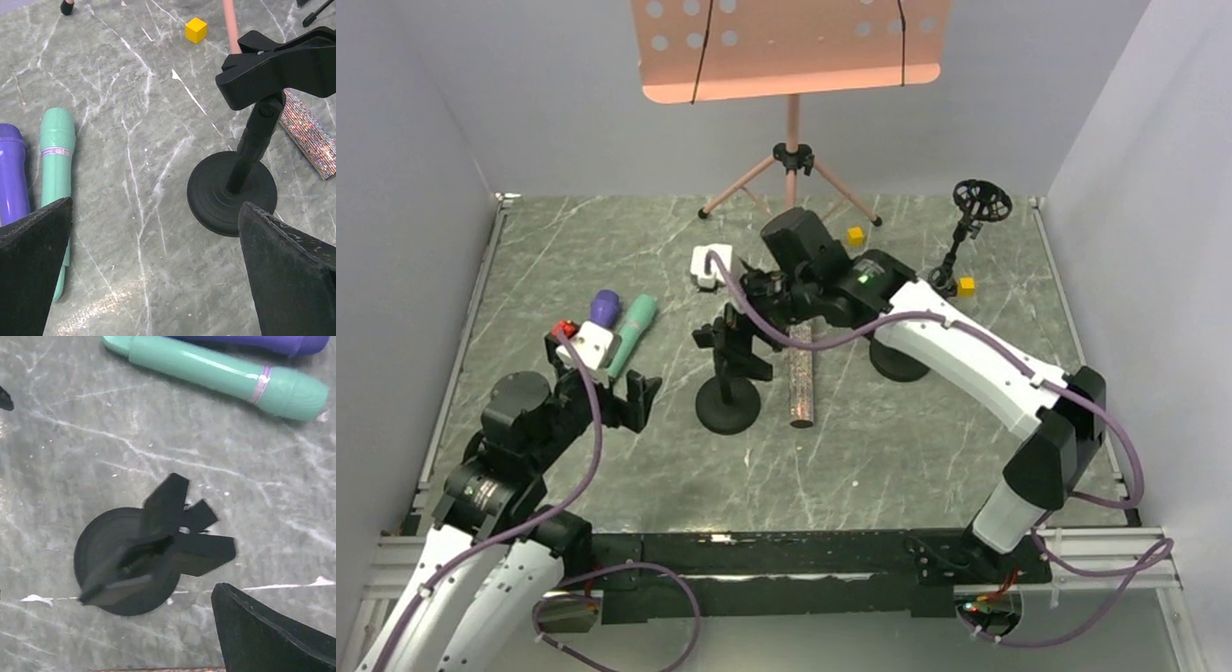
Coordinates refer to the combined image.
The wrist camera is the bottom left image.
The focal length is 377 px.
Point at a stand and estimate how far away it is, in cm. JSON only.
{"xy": [148, 557], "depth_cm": 16.6}
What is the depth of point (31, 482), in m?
0.39
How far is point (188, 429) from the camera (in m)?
0.40
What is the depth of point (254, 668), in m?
0.10
